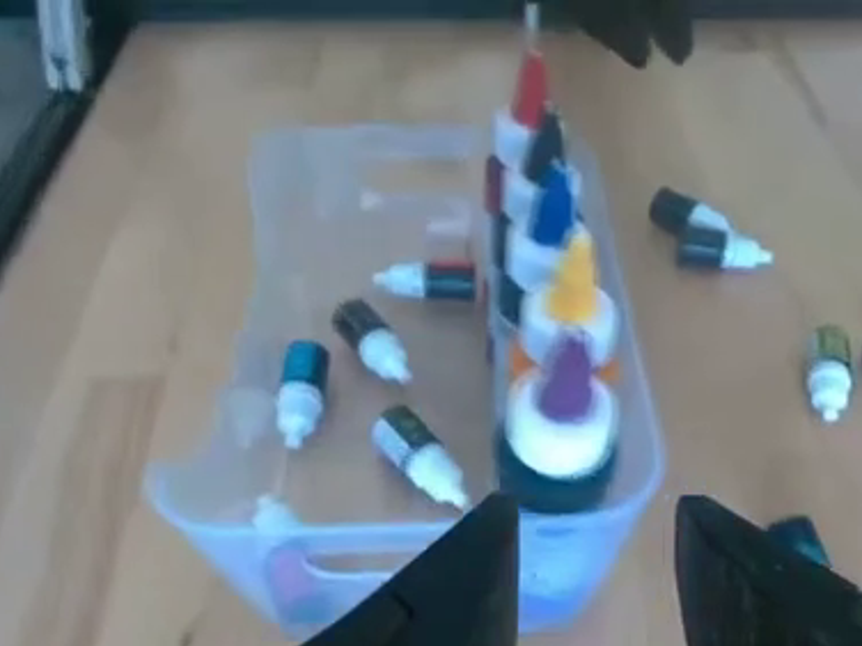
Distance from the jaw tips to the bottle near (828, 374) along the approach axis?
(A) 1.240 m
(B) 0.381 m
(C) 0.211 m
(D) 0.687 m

C

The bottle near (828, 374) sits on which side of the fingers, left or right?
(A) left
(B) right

B

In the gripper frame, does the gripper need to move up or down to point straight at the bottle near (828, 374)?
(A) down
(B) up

A

